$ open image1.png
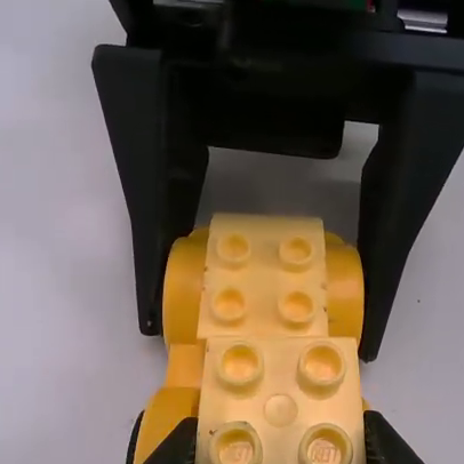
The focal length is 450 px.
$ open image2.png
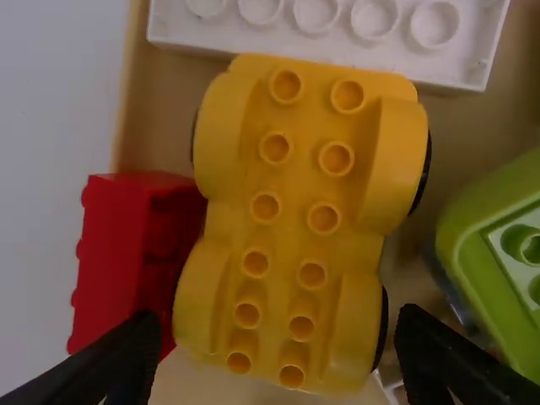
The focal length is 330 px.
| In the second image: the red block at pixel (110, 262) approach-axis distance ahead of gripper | 6 millimeters |
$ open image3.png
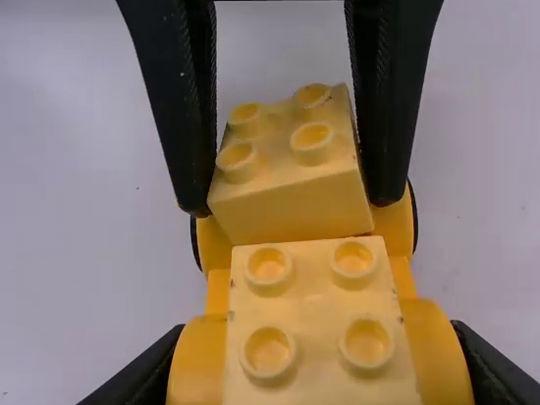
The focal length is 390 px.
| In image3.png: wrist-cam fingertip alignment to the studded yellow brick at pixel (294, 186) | left: 5 millimeters, up: 39 millimeters |
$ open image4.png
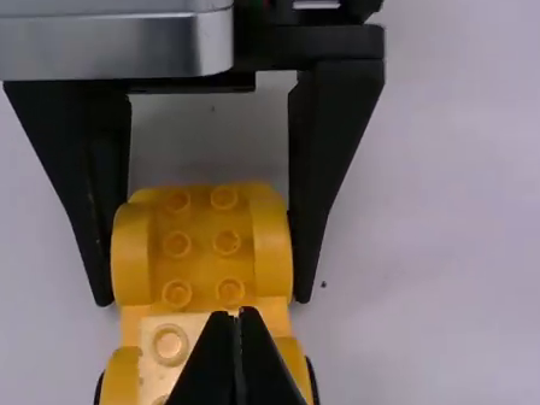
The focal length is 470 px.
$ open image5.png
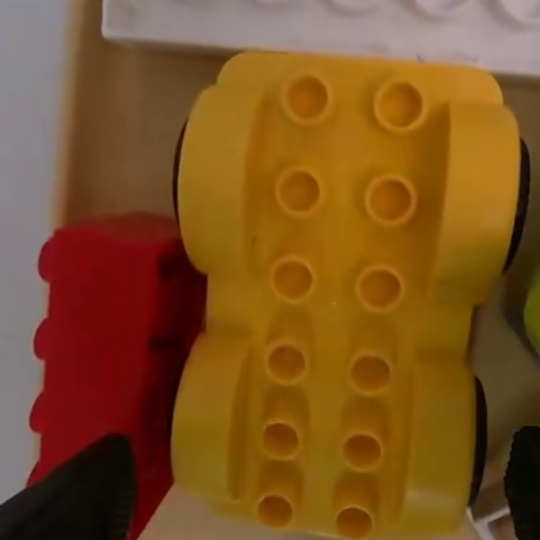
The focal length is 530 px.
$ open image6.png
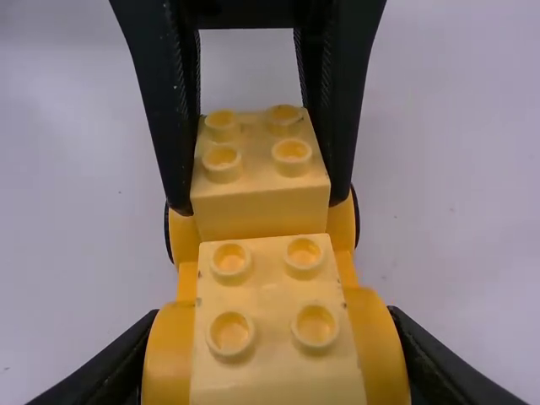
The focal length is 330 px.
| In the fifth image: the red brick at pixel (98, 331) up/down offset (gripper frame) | up: 20 millimeters |
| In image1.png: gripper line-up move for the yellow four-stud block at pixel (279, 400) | left: 0 millimeters, up: 13 millimeters |
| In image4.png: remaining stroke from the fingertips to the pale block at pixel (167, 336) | 31 millimeters |
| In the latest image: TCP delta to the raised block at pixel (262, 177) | left: 3 millimeters, up: 42 millimeters, forward: 9 millimeters |
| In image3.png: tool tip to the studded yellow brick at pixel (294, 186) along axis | 8 millimeters |
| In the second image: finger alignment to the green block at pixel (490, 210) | right: 45 millimeters, up: 41 millimeters |
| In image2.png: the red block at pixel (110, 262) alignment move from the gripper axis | left: 48 millimeters, up: 17 millimeters |
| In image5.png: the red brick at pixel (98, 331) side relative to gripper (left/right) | left |
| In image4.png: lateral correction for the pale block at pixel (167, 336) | left |
